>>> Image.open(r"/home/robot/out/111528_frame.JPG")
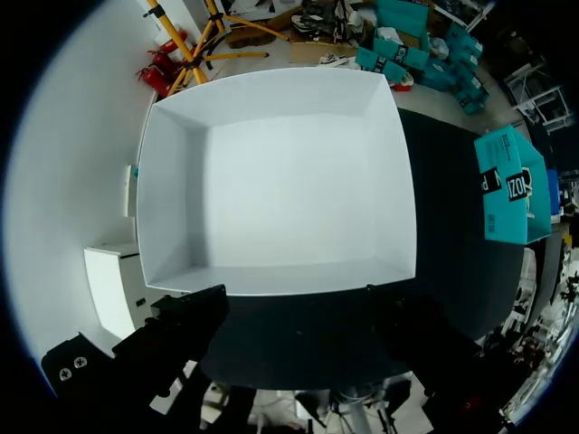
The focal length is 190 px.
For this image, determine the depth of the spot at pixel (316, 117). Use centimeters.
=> 33.2cm
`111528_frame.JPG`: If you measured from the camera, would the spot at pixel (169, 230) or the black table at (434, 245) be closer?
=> The spot at pixel (169, 230)
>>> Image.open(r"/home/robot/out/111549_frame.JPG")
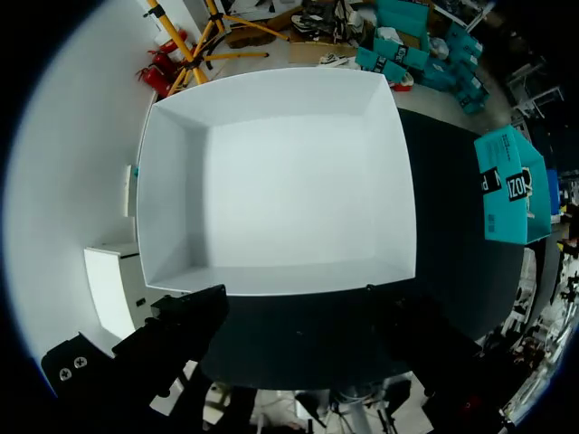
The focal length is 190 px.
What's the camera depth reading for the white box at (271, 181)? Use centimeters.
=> 33.6cm
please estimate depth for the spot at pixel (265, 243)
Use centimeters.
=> 33.9cm
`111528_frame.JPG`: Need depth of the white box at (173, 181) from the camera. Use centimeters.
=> 29.6cm
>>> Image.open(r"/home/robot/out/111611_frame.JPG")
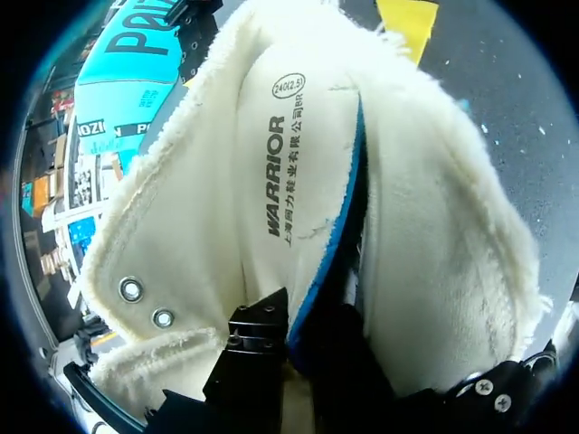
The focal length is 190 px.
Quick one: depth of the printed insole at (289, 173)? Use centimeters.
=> 7.5cm
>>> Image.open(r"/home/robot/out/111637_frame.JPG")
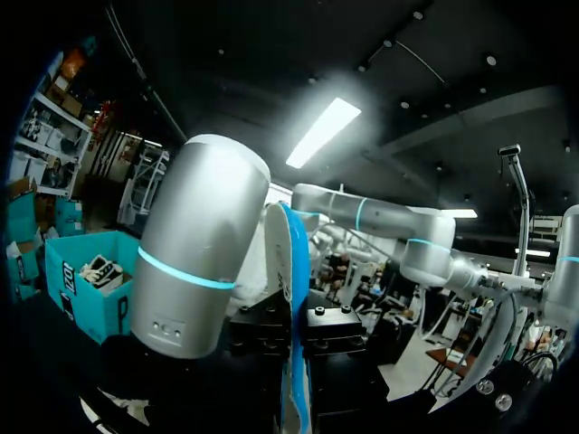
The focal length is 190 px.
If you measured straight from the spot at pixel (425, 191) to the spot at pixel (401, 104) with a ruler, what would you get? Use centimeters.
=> 223.5cm
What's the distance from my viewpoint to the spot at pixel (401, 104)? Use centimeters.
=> 165.1cm
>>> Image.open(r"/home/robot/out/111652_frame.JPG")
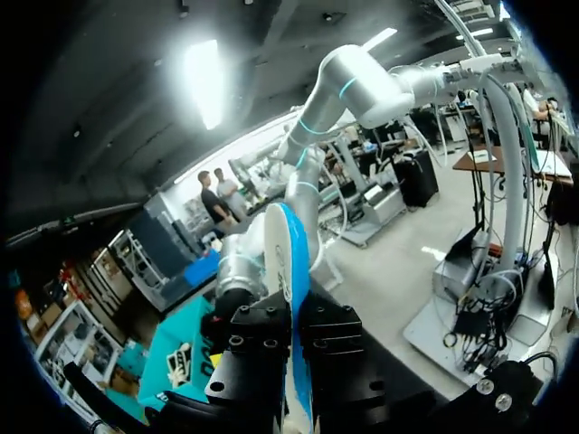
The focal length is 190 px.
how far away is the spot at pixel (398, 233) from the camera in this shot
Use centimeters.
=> 168.5cm
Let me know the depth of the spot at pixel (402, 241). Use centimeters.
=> 156.3cm
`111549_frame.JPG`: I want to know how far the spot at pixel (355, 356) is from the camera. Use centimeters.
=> 34.8cm
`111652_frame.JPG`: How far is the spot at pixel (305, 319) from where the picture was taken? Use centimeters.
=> 8.1cm
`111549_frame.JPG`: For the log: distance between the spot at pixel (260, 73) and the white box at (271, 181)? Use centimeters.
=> 18.8cm
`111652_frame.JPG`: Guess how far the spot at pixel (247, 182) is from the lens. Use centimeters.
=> 141.6cm
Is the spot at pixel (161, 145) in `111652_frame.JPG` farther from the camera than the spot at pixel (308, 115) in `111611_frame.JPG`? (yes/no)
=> Yes
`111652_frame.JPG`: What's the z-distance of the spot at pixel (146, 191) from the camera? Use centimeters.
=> 360.4cm
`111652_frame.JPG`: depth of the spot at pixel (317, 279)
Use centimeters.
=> 172.4cm
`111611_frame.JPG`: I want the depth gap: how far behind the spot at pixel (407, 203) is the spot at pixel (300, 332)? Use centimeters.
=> 2.0cm
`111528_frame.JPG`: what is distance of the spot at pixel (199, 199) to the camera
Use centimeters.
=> 33.9cm
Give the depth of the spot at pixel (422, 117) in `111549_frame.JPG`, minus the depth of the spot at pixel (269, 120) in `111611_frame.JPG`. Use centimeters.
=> 26.6cm
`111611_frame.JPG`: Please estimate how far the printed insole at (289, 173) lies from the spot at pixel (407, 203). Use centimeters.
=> 4.6cm
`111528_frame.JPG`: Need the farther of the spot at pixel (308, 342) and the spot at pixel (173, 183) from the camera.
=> The spot at pixel (308, 342)
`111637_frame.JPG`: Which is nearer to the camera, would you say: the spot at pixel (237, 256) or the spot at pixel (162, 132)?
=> The spot at pixel (237, 256)
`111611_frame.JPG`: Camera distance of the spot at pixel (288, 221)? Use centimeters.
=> 8.1cm
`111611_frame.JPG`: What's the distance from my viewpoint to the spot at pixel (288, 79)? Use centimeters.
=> 6.4cm
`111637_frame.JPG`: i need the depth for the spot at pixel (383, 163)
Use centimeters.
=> 296.3cm
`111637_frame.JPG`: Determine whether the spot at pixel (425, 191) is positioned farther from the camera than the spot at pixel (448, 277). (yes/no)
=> Yes
